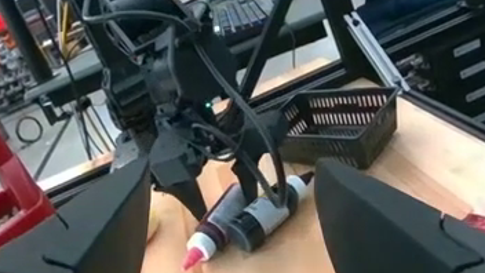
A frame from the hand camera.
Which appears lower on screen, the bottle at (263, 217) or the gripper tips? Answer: The bottle at (263, 217).
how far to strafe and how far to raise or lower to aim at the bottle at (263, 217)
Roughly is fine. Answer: Right 0.06 meters, then down 0.21 meters.
